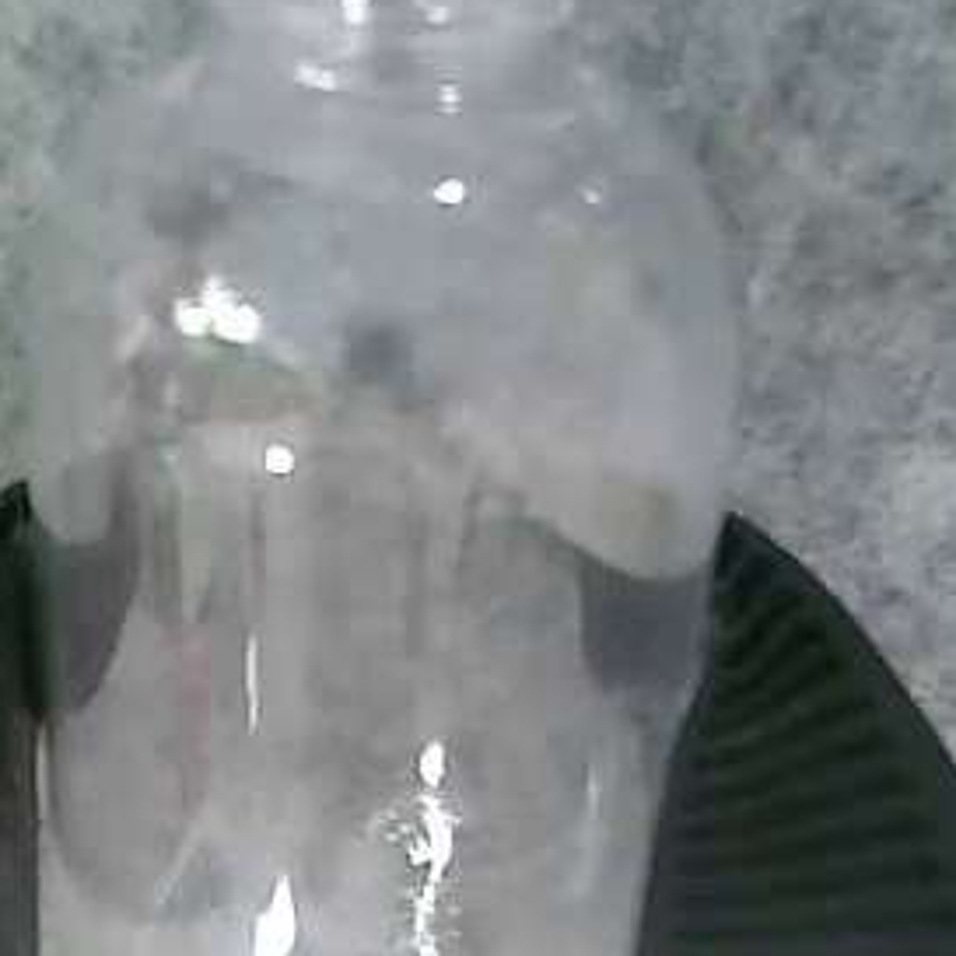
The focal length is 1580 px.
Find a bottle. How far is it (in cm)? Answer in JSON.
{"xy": [386, 295], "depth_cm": 11.2}
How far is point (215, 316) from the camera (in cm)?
11.2
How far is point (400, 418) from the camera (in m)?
0.113
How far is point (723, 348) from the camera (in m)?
0.125
